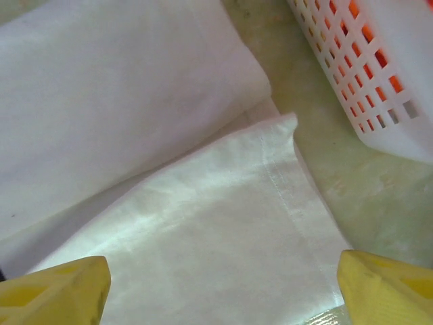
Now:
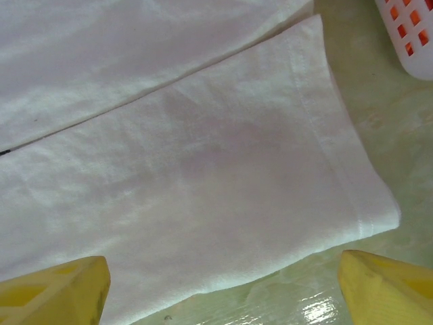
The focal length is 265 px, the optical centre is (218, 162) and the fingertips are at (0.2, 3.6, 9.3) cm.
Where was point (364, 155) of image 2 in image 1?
[332, 223]
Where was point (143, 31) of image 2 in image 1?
[112, 122]
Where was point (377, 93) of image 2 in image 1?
[340, 162]
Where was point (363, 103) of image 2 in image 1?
[327, 172]
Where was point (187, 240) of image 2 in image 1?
out of view
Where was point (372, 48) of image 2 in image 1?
[331, 119]
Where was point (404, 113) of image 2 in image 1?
[367, 178]
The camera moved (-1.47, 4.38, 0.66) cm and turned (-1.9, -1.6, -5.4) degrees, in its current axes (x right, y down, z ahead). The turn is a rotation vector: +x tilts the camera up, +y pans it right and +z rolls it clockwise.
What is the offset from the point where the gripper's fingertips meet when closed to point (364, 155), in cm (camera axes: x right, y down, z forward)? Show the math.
Same point in image 1: (332, 223)
Lens distortion: small
Without the rotation = (332, 223) rotated by (1.9, 1.6, 5.4) degrees = (334, 225)
Disparity in y = 225 - 155 = 70 px
Pixels from centre = 225 - 162 = 63 px
Depth = (focal length * move down - pixels from centre * move ahead) / disparity = (265 * 4.38 - 63 * 0.66) / 70 = (1160.7 - 41.58) / 70 = 1119.12 / 70 = 16.0 cm
Right of the camera = (x - centre x) * depth / focal length = (364 - 218) * 16.0 / 265 = 8.8 cm
Down from the camera = (y - centre y) * depth / focal length = (155 - 162) * 16.0 / 265 = -0.4 cm
From the fingertips = (right, down, depth) - fingertips = (8.8, -0.4, 16.0) - (0.2, 3.6, 9.3) = (8.6, -4.0, 6.7) cm
Is that point where the fingertips would close? no
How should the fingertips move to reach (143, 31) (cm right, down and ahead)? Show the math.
Same point in image 1: (112, 122)
Lens distortion: small
Without the rotation = (112, 122) rotated by (1.9, 1.6, 5.4) degrees = (124, 104)
Disparity in y = 104 - 31 = 73 px
Pixels from centre = 104 - 162 = -58 px
Depth = (focal length * move down - pixels from centre * move ahead) / disparity = (265 * 4.38 - (-58) * 0.66) / 73 = (1160.7 - (-38.28)) / 73 = 1198.98 / 73 = 16.4 cm
Right of the camera = (x - centre x) * depth / focal length = (143 - 218) * 16.4 / 265 = -4.6 cm
Down from the camera = (y - centre y) * depth / focal length = (31 - 162) * 16.4 / 265 = -8.1 cm
From the fingertips = (right, down, depth) - fingertips = (-4.6, -8.1, 16.4) - (0.2, 3.6, 9.3) = (-4.8, -11.7, 7.1) cm
Is that point where the fingertips would close? no
